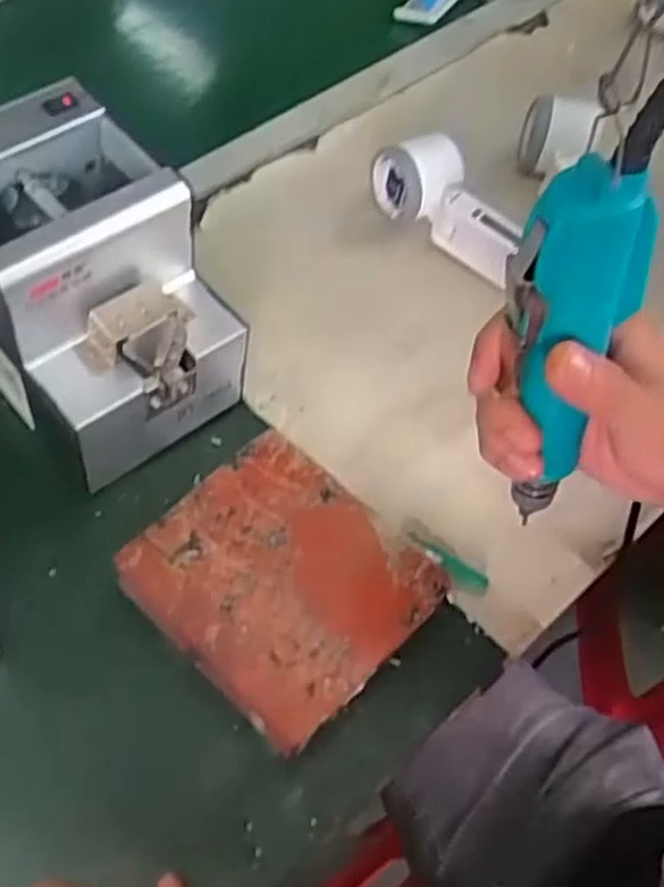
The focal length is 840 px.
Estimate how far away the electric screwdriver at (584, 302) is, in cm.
35.4
